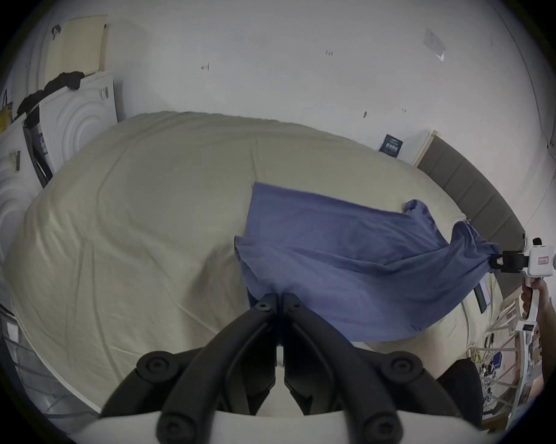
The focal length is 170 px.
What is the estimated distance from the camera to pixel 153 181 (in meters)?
0.334

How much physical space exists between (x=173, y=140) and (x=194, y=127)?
0.479ft

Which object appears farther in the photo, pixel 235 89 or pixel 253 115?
pixel 253 115

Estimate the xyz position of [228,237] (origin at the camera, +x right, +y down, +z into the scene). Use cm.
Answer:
(-8.4, 2.7, 28.8)

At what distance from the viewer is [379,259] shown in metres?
0.309

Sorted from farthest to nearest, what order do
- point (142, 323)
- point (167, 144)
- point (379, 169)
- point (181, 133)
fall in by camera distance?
point (379, 169), point (181, 133), point (167, 144), point (142, 323)

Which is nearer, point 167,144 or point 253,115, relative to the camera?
point 167,144

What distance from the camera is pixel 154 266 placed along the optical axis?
0.721ft

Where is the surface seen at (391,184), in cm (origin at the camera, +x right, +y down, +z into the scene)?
(45.6, -15.0, 58.8)

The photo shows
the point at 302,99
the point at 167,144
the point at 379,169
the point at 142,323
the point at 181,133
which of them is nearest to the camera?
the point at 142,323

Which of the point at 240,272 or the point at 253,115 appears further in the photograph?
the point at 253,115

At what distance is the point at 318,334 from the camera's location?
6.4 centimetres

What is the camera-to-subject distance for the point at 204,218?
302 mm

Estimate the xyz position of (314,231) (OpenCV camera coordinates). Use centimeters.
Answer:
(6.9, 1.8, 32.3)

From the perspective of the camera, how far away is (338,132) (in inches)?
37.32

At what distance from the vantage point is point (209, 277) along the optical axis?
235mm

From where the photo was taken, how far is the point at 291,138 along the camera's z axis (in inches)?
25.64

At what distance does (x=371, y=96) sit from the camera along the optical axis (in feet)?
2.488

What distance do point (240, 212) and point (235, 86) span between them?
0.844m

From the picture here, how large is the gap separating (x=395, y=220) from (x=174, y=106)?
123.5 centimetres

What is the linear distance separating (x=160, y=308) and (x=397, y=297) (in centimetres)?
39.5

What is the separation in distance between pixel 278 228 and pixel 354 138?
3.276 feet

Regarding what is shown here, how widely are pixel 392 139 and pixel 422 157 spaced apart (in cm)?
29.5
